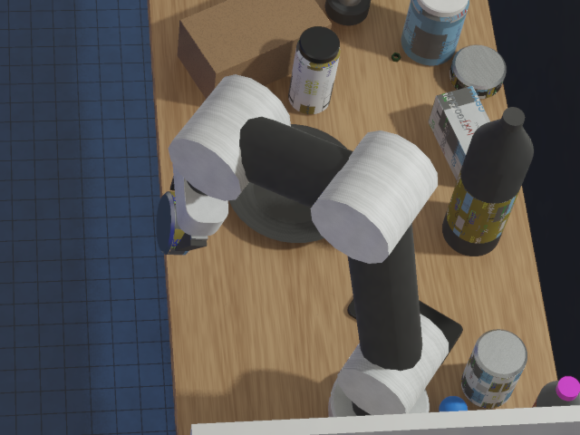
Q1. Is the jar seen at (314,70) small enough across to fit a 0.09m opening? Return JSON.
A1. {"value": true}

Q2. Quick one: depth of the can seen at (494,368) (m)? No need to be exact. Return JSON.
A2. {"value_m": 2.4}

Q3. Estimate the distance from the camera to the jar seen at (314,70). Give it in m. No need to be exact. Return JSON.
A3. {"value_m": 2.6}

